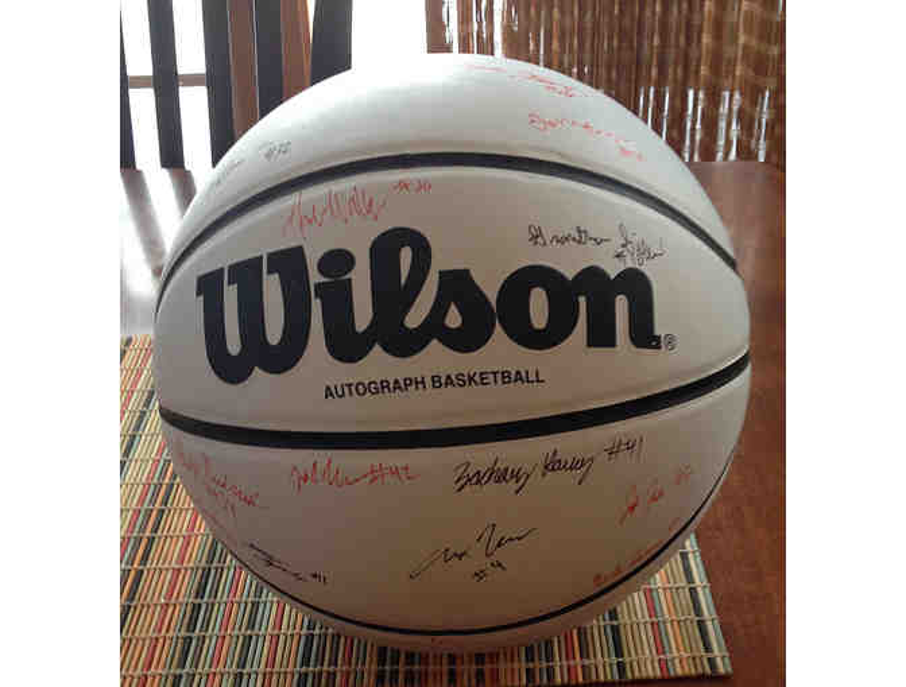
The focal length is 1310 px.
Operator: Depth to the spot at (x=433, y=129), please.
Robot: 52.9 cm
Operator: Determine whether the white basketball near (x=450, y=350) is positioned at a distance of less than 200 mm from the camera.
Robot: no
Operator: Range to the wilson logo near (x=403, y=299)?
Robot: 50.2 cm
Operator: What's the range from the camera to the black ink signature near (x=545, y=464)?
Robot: 50.9 cm
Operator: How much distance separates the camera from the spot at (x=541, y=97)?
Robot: 55.2 cm
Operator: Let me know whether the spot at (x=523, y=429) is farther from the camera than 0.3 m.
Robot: yes
